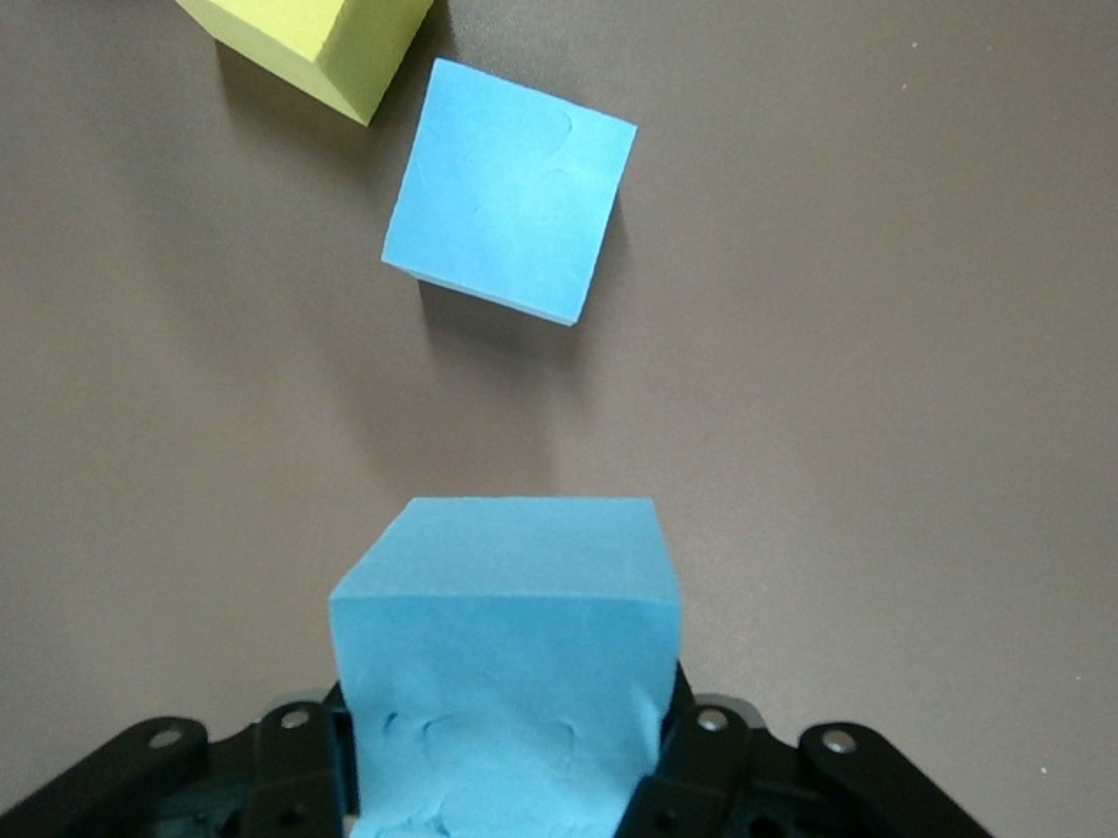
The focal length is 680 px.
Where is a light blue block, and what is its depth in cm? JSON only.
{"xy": [514, 166], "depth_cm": 19.5}
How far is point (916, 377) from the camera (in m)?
0.266
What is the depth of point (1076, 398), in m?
0.269
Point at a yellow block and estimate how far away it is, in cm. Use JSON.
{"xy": [339, 51], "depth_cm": 19.8}
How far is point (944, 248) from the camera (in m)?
0.260
